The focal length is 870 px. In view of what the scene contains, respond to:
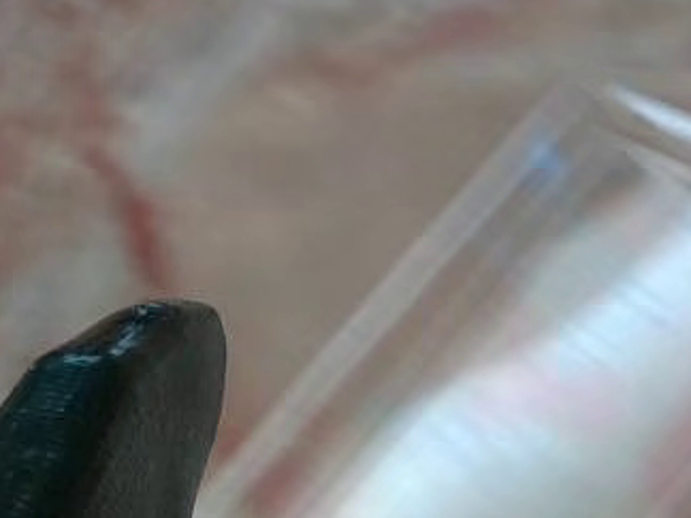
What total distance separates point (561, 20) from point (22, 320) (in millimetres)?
266

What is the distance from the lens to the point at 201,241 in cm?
32.9

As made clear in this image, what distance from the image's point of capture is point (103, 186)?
0.412 m

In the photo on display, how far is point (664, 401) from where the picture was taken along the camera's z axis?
17.4 centimetres

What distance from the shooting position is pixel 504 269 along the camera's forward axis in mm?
222

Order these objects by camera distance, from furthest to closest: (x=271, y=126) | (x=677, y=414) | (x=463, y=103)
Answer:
(x=271, y=126), (x=463, y=103), (x=677, y=414)

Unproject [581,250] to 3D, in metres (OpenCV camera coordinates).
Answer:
(0.058, -0.002, 0.209)

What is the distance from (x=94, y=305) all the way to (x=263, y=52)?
128 millimetres

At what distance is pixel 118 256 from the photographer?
36.5 cm

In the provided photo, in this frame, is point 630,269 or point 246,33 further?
point 246,33

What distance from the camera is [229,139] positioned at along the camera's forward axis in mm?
357

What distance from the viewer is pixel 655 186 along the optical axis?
0.204 meters

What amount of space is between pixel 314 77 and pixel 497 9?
0.083m

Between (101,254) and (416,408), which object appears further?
(101,254)

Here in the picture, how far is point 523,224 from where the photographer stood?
0.226 m

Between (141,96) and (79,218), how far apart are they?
2.80 inches

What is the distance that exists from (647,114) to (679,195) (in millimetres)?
30

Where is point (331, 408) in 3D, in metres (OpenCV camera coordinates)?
(-0.003, 0.041, 0.235)

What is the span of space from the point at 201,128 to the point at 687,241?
23.8cm

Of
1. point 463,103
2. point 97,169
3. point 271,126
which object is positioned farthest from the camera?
point 97,169

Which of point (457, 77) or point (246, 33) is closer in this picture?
point (457, 77)

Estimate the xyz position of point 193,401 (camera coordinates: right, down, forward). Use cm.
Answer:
(-1.6, 1.5, 9.4)

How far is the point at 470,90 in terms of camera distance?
270mm
